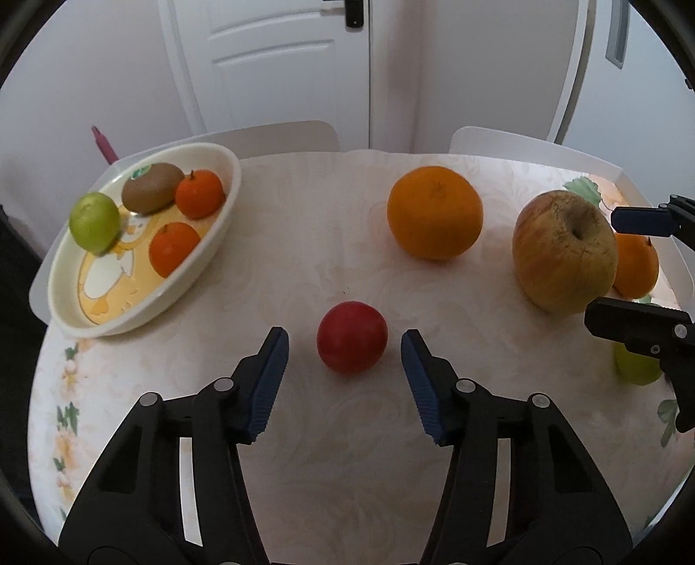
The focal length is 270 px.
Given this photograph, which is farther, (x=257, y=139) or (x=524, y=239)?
(x=257, y=139)

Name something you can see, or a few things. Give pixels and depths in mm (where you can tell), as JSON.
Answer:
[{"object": "cream oval dish", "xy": [61, 313]}, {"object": "kiwi", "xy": [152, 188], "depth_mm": 171}, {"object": "small red fruit", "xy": [352, 337], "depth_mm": 107}, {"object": "green fruit", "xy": [94, 223]}]

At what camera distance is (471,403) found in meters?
0.065

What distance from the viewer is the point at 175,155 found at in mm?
206

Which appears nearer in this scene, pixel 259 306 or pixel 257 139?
pixel 259 306

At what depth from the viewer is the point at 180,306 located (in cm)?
14.3

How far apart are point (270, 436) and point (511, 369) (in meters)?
0.125

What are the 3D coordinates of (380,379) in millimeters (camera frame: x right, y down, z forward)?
(16, 53, 118)

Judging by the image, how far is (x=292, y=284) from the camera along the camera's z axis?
151mm

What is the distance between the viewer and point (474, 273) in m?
0.151

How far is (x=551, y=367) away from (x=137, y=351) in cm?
24.7

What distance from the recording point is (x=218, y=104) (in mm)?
892

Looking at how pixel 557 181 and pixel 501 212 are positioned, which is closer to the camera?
pixel 501 212

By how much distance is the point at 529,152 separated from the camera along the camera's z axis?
0.206 m

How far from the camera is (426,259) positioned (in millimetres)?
158

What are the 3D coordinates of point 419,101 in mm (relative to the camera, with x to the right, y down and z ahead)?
(286, -645, 879)

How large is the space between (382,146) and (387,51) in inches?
17.53

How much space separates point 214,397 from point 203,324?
0.082 m
